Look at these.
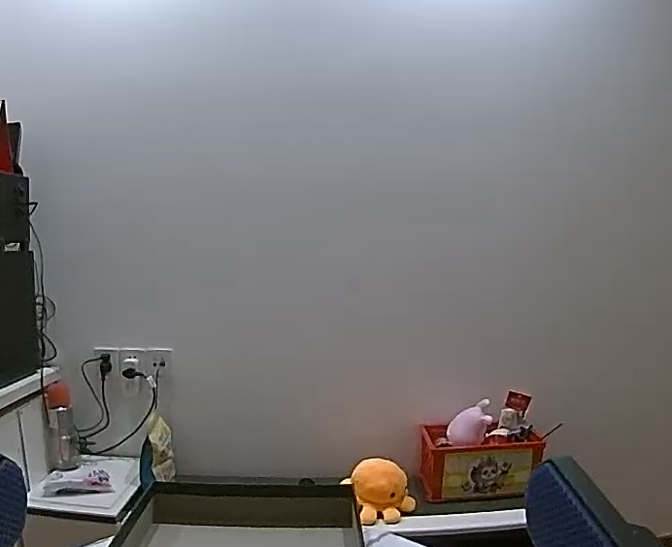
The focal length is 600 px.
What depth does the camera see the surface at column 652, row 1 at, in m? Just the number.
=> 1.70
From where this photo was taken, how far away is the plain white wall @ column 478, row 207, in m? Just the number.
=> 1.70
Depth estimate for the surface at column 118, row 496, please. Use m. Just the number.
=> 1.40
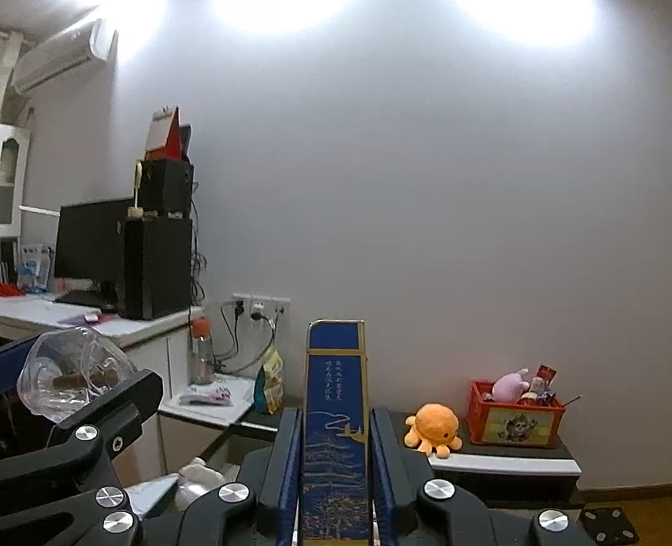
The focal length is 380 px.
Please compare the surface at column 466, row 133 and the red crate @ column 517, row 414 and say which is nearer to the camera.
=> red crate @ column 517, row 414
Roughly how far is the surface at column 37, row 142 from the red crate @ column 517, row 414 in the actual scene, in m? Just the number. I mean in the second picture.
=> 2.81
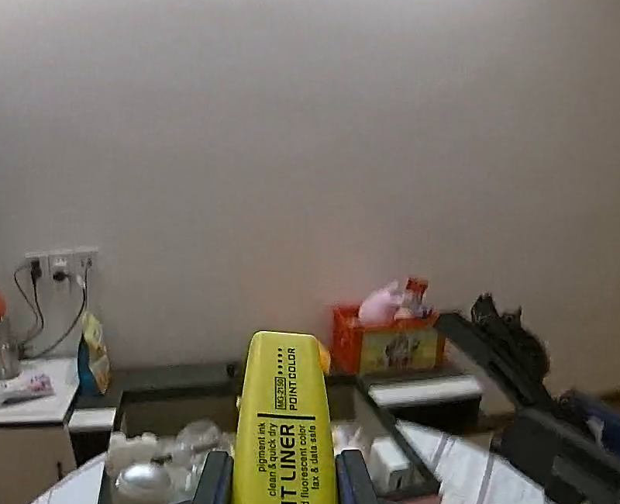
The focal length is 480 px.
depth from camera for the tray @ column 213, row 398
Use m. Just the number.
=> 0.51
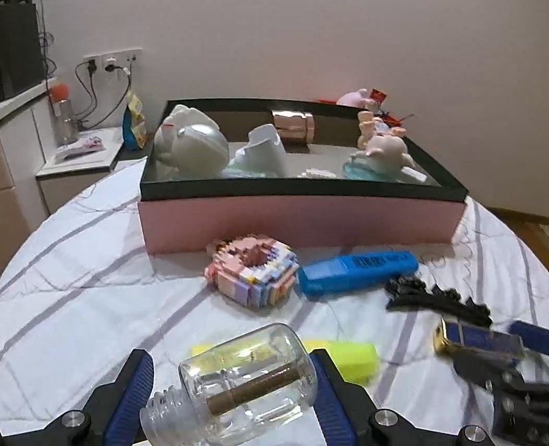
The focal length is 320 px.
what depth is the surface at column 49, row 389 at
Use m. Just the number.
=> 0.12
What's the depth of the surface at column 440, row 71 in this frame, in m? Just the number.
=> 1.33
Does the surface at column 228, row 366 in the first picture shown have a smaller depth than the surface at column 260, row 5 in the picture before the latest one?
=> no
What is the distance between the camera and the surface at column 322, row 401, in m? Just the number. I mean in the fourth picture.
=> 0.09
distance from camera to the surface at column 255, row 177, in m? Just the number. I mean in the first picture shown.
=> 1.68
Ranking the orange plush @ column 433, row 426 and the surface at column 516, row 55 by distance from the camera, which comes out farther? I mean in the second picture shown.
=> surface at column 516, row 55
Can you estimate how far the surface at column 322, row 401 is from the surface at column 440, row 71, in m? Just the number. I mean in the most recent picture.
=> 1.71
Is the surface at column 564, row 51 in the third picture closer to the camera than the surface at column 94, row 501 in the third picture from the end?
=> no
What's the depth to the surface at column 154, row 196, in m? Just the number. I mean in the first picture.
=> 1.67
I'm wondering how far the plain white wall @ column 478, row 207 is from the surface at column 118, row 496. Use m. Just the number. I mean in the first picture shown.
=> 1.27
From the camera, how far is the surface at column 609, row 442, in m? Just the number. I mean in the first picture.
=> 1.73
